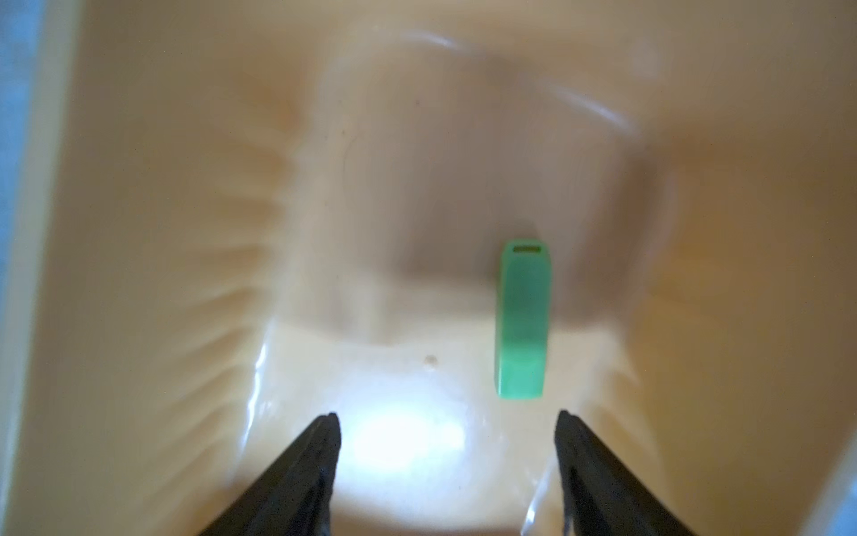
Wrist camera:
The estimated depth of the green usb flash drive from the camera is 11.1 cm.
The green usb flash drive has a width of 1.9 cm.
